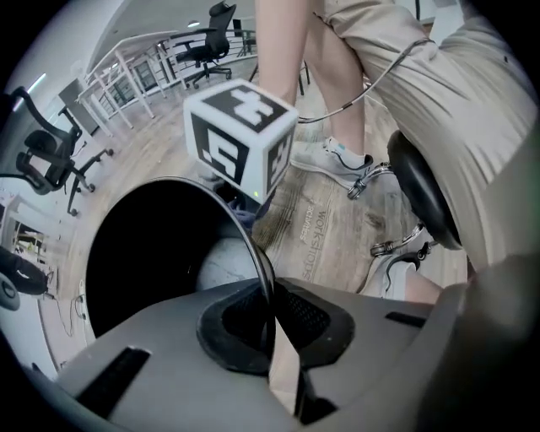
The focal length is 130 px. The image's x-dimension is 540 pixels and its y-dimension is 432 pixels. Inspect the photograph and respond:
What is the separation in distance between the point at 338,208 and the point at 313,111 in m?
0.622

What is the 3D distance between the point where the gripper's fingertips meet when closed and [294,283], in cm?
2.0

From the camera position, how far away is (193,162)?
450mm

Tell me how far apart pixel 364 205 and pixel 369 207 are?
2.0 centimetres

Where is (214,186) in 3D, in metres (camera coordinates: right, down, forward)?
(-0.083, -0.044, 0.176)

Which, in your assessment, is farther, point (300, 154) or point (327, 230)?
point (300, 154)

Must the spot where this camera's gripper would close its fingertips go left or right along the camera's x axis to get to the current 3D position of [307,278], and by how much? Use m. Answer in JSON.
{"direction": "right", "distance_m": 0.080}

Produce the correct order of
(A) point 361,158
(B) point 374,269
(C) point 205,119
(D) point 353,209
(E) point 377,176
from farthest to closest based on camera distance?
1. (E) point 377,176
2. (D) point 353,209
3. (A) point 361,158
4. (B) point 374,269
5. (C) point 205,119

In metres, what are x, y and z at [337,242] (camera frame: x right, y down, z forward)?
(0.180, 0.073, 0.317)

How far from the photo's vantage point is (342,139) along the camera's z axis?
0.940 feet

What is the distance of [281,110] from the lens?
82 millimetres

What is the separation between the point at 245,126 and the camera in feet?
0.222

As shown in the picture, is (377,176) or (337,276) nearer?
(337,276)

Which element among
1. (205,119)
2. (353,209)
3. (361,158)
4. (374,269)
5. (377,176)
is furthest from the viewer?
(377,176)

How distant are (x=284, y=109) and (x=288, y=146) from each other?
0.103 ft

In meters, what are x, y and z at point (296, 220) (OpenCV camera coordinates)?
(0.069, 0.014, 0.345)

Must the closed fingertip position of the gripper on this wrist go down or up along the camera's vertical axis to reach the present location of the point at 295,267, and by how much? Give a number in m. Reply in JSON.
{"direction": "down", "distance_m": 0.075}

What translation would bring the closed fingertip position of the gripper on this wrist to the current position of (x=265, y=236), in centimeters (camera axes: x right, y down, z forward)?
(-2.4, 0.2, 22.0)

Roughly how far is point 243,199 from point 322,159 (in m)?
0.296

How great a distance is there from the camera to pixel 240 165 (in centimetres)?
9.0

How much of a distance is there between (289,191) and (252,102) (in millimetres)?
315

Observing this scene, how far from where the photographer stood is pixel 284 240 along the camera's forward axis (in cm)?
32.4

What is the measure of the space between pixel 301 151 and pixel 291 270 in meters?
0.360

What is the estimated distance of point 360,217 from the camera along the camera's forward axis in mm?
343

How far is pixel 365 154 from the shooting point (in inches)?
11.88

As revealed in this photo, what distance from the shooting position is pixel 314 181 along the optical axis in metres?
0.395
